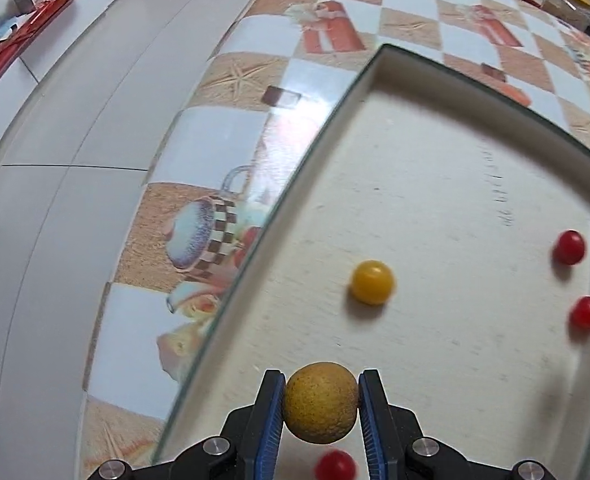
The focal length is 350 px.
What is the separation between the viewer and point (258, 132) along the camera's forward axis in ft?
0.730

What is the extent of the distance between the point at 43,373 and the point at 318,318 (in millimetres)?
912

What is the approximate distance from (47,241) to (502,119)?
1083 mm

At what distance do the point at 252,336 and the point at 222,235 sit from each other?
59 millimetres

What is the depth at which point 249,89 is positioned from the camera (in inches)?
9.40

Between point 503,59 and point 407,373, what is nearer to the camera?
point 407,373

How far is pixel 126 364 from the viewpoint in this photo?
0.165 m

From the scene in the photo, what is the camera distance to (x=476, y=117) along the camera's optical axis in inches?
9.02

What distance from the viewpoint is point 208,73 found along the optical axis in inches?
9.76

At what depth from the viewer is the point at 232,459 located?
6.7 cm

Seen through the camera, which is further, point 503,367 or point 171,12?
point 171,12

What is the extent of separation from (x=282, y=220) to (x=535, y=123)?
199mm

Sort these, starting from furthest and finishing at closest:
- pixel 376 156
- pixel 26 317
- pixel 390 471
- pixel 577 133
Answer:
pixel 26 317 > pixel 577 133 > pixel 376 156 > pixel 390 471

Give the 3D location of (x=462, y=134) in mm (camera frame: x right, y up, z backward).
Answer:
(117, 79, -223)

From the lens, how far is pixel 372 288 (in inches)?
6.40

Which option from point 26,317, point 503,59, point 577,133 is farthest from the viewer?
point 26,317

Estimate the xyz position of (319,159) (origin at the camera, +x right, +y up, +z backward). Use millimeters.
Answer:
(14, 48, -202)

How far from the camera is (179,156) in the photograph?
21.5cm

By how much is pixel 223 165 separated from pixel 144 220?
5.9 centimetres

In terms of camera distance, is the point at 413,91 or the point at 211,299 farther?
the point at 413,91

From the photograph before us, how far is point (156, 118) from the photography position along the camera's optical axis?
0.996 metres

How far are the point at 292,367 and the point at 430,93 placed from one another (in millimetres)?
216

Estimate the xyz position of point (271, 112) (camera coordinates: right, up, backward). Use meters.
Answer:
(-0.017, 0.088, -0.230)
